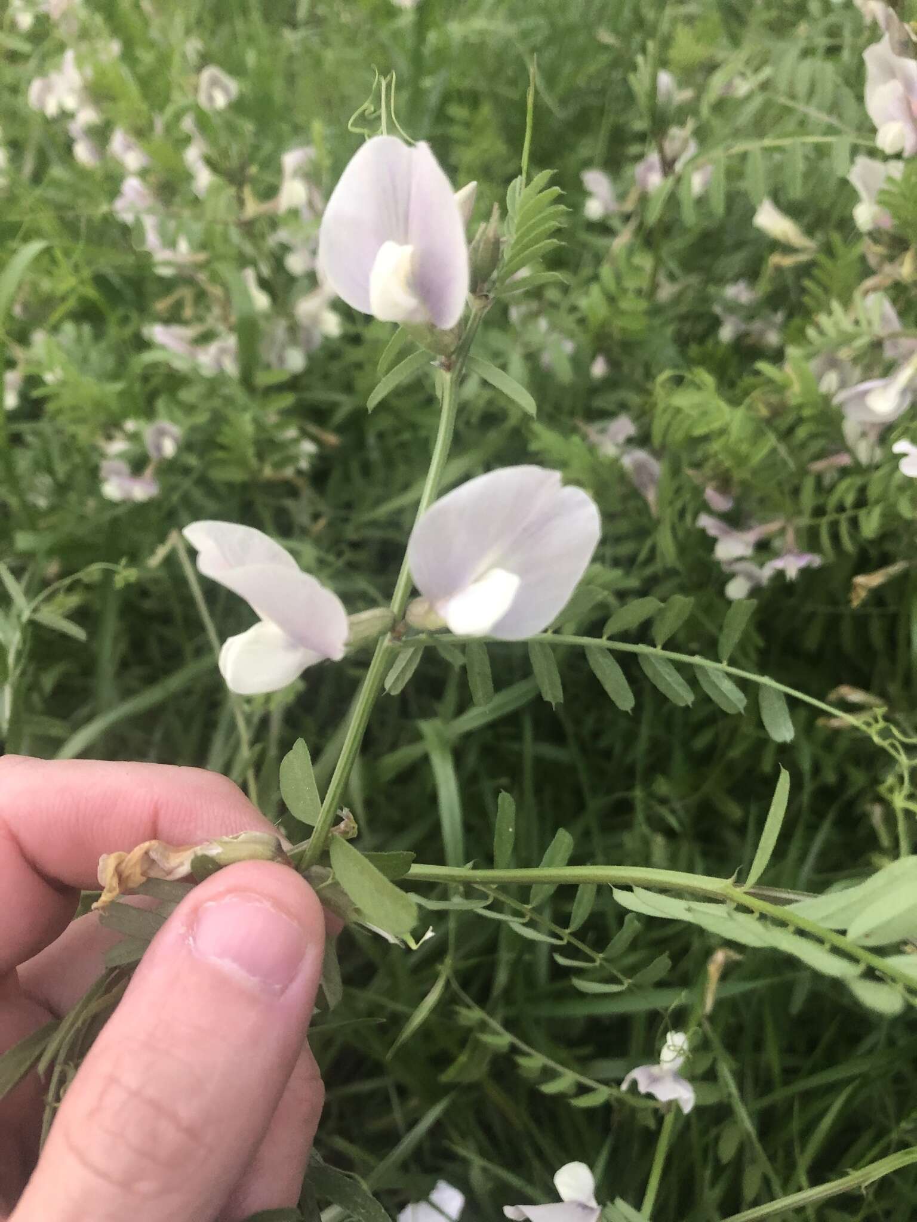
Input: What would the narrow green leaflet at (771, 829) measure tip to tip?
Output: Best guess, 16 millimeters.
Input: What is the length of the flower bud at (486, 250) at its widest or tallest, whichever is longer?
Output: Estimated 11 millimeters.
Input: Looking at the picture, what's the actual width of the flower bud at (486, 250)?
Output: Close to 3 millimeters.
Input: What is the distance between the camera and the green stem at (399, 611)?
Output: Roughly 140 millimeters.
